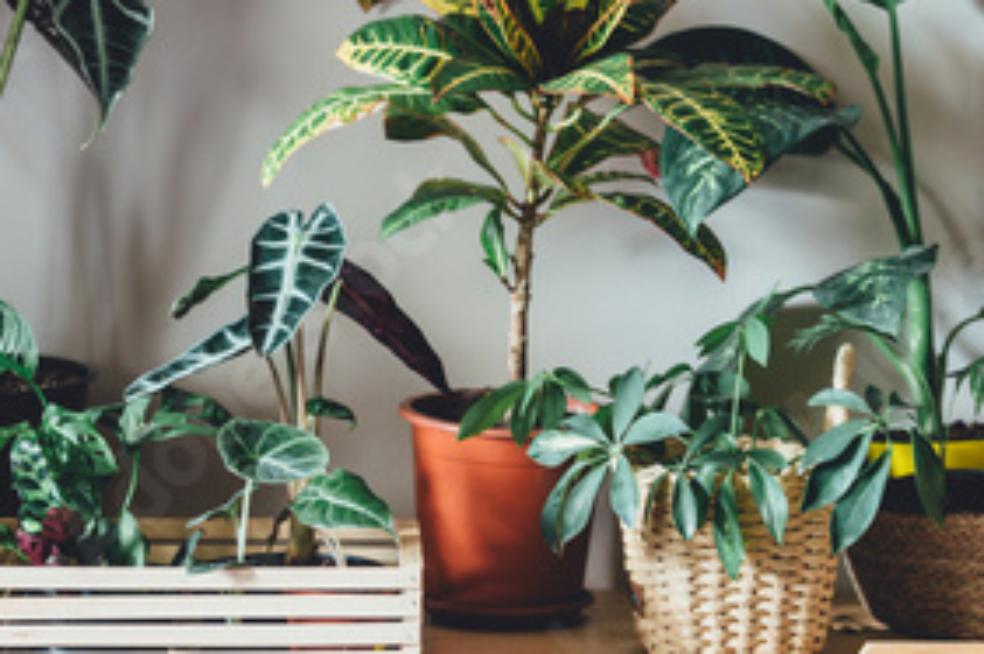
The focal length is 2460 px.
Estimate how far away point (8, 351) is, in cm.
173.2
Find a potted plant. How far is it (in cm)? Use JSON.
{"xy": [530, 176], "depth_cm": 185.7}
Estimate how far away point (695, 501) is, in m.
1.687
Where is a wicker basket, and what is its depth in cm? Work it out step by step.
Pixel: (723, 603)
Endpoints: (628, 578), (831, 592)
Span in pixels = √((831 − 628)² + (592 − 578)²) = 203 px
Real span ≈ 14.3 cm
Depth = focal length × real span ÷ span in pixels = 2460 × 14.3 ÷ 203 = 173.3 cm
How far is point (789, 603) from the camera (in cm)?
173.1
